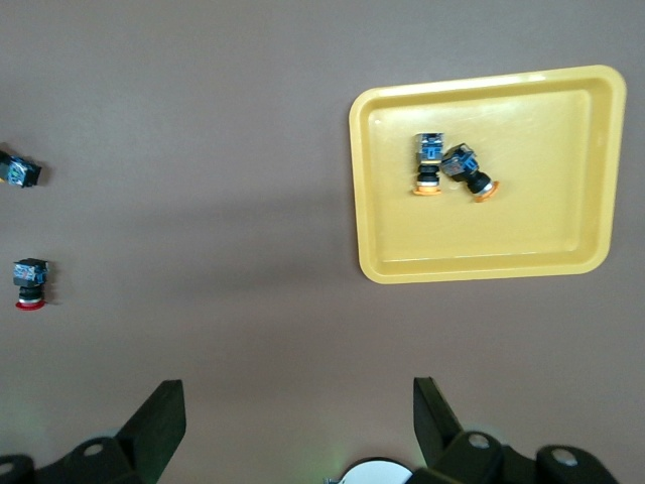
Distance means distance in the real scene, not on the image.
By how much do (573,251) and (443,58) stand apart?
319 millimetres

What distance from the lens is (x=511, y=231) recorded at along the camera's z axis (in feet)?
1.793

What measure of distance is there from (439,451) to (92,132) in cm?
62.8

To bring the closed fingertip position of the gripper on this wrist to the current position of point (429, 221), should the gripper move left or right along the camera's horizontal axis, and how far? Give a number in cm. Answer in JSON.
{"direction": "right", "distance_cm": 16.0}

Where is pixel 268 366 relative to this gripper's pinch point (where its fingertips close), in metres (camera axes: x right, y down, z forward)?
(-0.082, 0.143, 0.479)

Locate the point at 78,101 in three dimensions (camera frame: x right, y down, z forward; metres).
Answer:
(-0.355, -0.205, 0.556)

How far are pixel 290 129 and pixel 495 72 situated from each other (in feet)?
0.903

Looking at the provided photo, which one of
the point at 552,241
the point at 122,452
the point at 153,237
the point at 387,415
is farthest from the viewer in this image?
the point at 387,415

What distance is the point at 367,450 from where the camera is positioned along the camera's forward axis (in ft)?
2.197

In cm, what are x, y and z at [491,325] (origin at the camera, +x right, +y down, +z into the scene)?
(25.1, 12.3, 58.6)

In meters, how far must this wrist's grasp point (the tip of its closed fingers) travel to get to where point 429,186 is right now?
0.400

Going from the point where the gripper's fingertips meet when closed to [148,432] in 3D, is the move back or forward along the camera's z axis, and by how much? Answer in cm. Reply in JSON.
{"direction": "back", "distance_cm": 4.5}

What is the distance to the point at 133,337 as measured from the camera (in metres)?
0.654

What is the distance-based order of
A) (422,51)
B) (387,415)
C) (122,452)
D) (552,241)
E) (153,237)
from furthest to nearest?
(387,415) → (153,237) → (552,241) → (422,51) → (122,452)

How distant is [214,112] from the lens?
21.31 inches

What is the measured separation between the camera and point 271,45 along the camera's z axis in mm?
511

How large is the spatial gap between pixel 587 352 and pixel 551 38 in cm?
44.6

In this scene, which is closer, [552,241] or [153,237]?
[552,241]

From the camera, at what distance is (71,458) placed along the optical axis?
10.1cm

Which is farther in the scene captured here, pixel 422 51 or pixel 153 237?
pixel 153 237

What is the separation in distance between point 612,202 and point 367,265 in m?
0.329

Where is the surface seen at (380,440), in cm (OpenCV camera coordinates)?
(9.5, 33.5, 66.1)

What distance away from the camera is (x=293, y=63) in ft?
1.688

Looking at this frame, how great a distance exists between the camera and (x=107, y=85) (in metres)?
0.545

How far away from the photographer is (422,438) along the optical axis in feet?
0.447

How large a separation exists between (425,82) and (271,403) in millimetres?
555

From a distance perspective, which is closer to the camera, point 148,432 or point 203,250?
point 148,432
